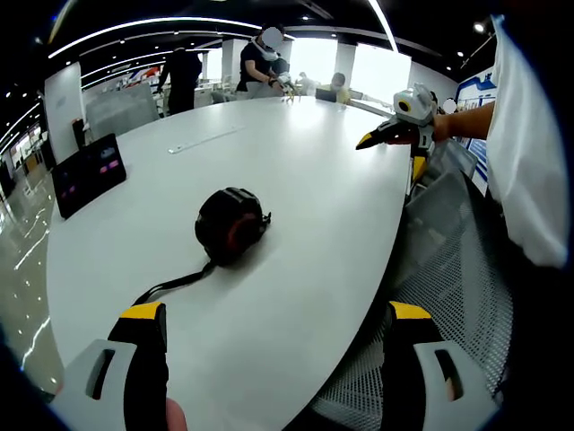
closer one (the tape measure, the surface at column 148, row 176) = tape measure
